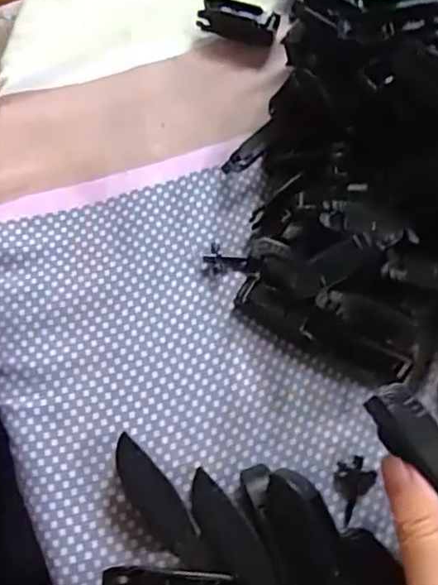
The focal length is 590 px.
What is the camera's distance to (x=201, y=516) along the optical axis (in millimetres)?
252

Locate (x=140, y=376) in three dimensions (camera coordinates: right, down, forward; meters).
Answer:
(-0.039, 0.041, 0.284)

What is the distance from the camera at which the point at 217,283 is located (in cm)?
30.3

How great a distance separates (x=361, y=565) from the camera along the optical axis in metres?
0.25

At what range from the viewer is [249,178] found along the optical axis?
0.33 m

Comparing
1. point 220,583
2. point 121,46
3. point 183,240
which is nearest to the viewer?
point 220,583

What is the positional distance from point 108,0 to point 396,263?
250 millimetres

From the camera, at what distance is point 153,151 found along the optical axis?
1.088 ft

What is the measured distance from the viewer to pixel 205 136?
0.34 meters

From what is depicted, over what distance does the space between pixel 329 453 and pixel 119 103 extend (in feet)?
0.75

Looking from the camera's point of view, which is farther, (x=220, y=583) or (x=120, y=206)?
(x=120, y=206)

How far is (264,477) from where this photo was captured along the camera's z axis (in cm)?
26.5

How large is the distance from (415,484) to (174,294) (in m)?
0.14

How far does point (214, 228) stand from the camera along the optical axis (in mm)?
316

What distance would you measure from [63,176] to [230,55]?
0.421 feet

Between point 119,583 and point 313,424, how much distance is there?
0.11 m

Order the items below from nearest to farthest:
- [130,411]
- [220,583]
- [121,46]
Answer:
1. [220,583]
2. [130,411]
3. [121,46]

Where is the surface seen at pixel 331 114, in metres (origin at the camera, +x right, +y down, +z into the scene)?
(0.057, -0.092, 0.309)

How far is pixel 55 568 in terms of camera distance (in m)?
0.25

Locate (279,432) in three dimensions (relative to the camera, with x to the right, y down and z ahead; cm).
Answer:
(2.8, 6.6, 28.0)

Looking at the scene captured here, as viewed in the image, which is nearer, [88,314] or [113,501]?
[113,501]

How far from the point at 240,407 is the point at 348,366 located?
5.7cm

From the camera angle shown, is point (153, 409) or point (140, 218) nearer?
point (153, 409)
